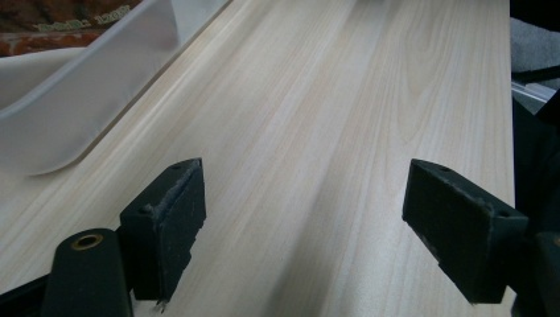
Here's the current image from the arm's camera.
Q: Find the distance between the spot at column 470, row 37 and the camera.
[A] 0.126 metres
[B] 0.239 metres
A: B
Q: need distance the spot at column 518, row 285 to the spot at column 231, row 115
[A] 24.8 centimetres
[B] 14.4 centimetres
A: B
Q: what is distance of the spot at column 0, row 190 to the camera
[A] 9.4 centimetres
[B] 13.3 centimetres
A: B
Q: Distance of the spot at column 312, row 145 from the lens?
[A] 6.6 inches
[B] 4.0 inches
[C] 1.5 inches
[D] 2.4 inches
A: A
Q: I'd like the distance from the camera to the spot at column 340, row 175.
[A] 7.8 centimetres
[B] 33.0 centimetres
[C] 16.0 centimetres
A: C
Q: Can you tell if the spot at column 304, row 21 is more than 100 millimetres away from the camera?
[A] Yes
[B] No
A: A
